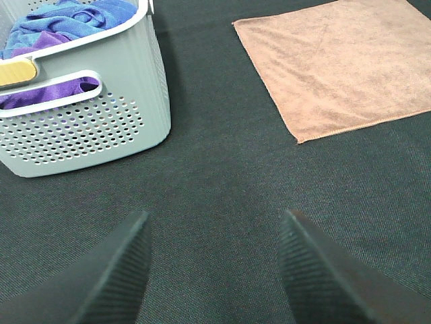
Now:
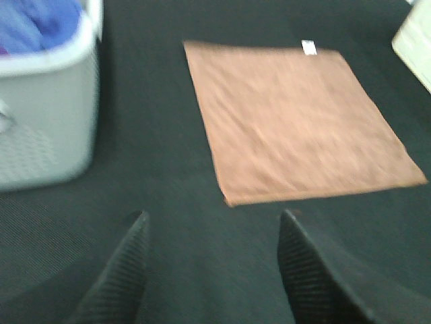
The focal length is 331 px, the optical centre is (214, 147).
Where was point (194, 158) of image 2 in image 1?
[260, 111]
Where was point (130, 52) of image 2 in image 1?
[187, 42]
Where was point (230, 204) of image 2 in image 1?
[301, 142]
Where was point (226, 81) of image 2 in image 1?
[278, 43]
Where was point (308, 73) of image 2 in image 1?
[360, 15]
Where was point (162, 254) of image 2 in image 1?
[246, 190]
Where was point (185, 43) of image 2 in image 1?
[234, 22]
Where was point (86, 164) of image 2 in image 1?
[169, 132]
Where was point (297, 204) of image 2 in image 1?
[369, 130]
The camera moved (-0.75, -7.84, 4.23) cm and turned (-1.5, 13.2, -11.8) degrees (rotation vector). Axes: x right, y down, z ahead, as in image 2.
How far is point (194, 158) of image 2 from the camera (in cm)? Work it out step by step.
In image 1: (260, 111)
Lens distortion: small
Without the rotation = (260, 111) rotated by (1.5, -13.2, 11.8) degrees = (191, 105)
Disparity in y = 105 − 158 = -53 px
Pixels from centre = 105 − 147 = -42 px
Depth = (focal length × move down − pixels from centre × move ahead) / disparity = (331 × (-7.84) − (-42) × 4.23) / (-53) = (-2595.04 − (-177.66)) / (-53) = -2417.38 / (-53) = 45.6 cm
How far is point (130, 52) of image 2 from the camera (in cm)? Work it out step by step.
In image 1: (187, 42)
Lens distortion: small
Without the rotation = (187, 42) rotated by (1.5, -13.2, 11.8) degrees = (132, 17)
Disparity in y = 17 − 52 = -35 px
Pixels from centre = 17 − 147 = -130 px
Depth = (focal length × move down − pixels from centre × move ahead) / disparity = (331 × (-7.84) − (-130) × 4.23) / (-35) = (-2595.04 − (-549.9)) / (-35) = -2045.14 / (-35) = 58.4 cm
